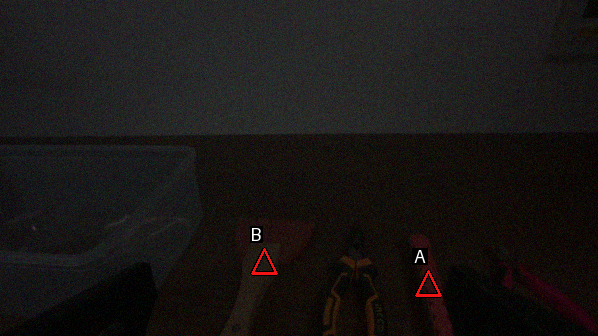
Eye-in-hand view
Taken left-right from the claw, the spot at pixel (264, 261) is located 3.4 centimeters left.
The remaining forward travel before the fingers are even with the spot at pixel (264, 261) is 17.0 centimeters.
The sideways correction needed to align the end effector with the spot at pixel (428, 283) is 11.6 centimeters right.
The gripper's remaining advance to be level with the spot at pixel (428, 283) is 12.8 centimeters.
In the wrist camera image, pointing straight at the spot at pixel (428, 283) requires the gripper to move down.
